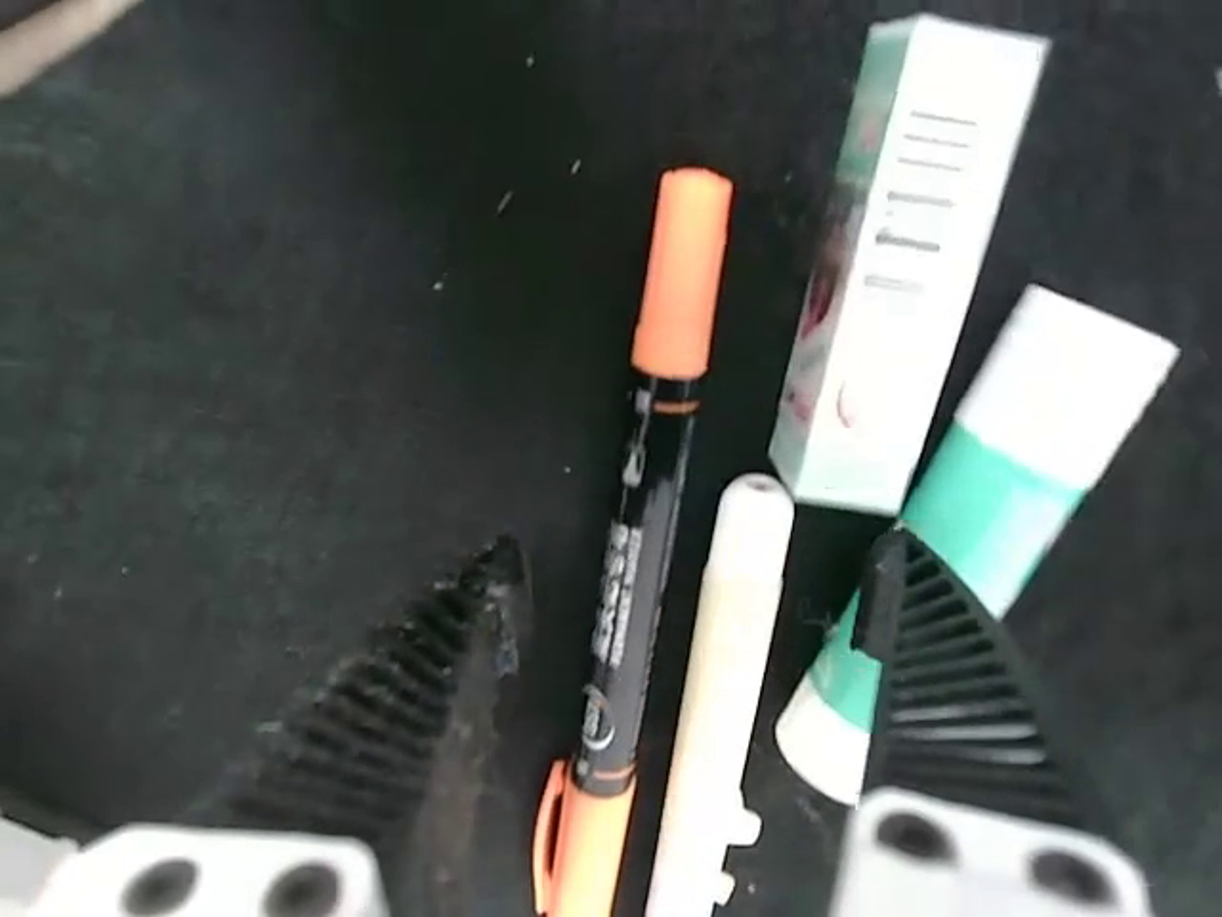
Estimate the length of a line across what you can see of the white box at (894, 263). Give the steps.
Physical size: about 2.0 cm
Edges: (822, 245), (974, 283)
Size in pixels = sqrt((974 - 822)^2 + (283 - 245)^2) = 157 px
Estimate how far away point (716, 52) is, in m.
0.107
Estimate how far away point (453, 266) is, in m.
0.116
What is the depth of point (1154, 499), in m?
0.133
